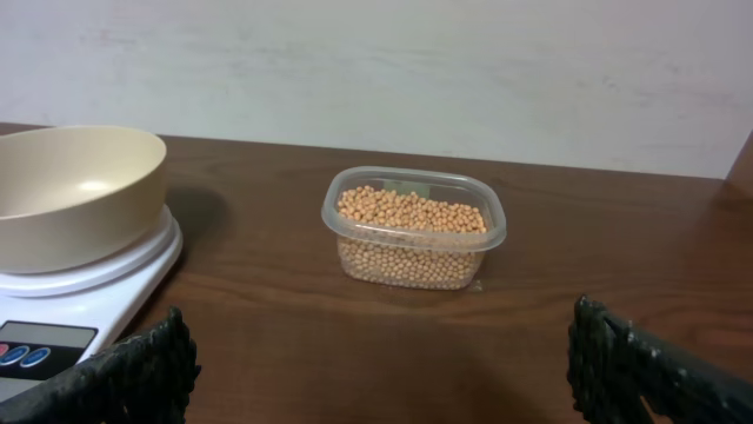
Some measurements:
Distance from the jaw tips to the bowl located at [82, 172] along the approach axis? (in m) 0.278 m
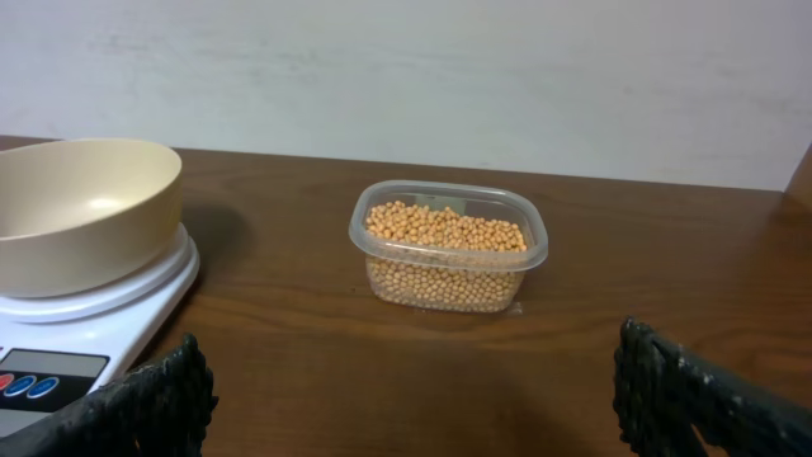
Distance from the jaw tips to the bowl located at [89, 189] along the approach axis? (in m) 0.276 m
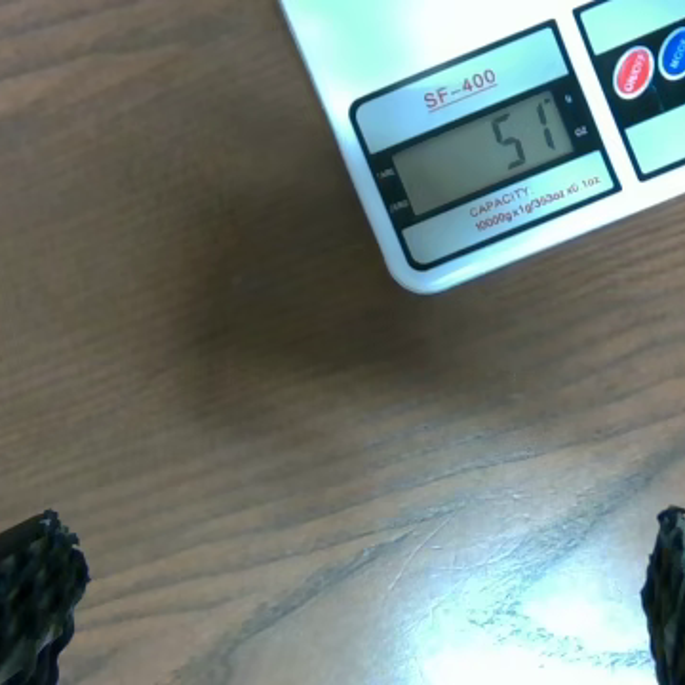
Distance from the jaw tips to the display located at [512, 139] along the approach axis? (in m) 0.121 m
